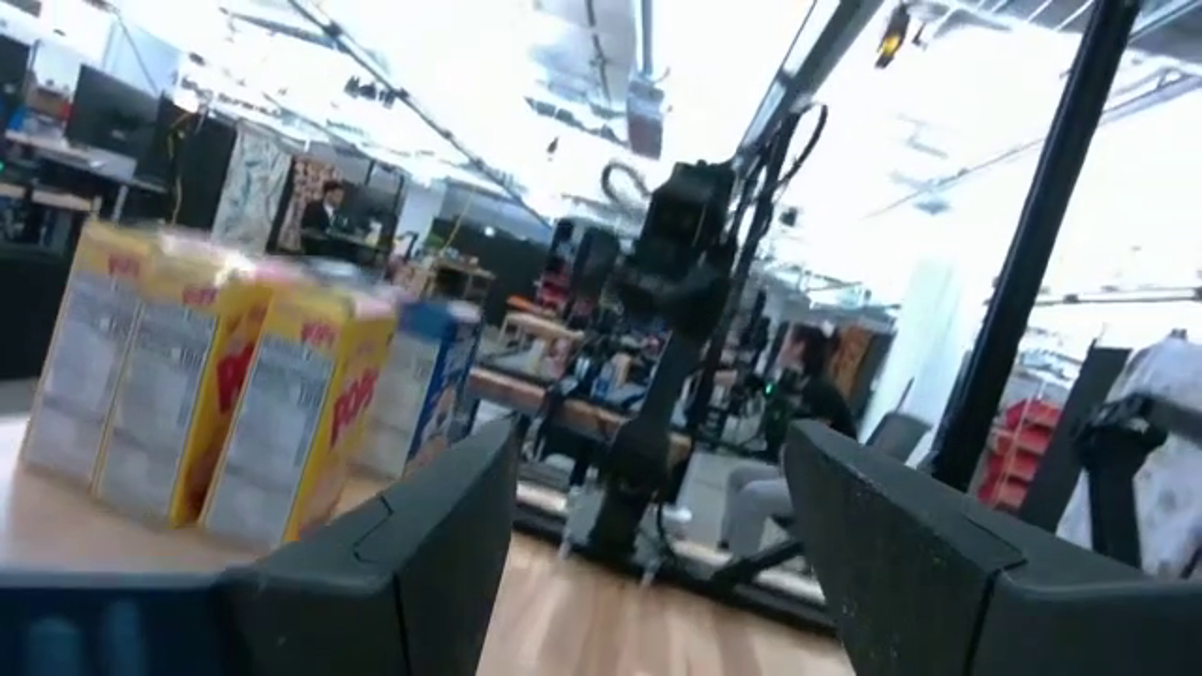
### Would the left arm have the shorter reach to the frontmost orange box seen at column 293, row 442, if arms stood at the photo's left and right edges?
yes

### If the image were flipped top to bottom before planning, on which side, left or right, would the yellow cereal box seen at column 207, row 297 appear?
left

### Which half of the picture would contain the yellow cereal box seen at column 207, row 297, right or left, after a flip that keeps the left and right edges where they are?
left

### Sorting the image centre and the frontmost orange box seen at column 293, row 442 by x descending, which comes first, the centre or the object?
the centre

